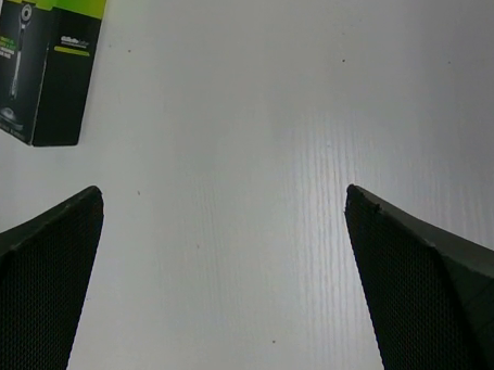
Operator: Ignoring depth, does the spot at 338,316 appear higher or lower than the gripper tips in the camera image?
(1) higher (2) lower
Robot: 2
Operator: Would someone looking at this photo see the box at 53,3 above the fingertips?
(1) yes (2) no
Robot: 1
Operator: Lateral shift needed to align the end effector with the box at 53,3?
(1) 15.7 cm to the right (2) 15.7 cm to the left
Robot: 2
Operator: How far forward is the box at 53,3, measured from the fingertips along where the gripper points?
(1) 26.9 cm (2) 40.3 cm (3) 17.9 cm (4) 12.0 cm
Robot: 1
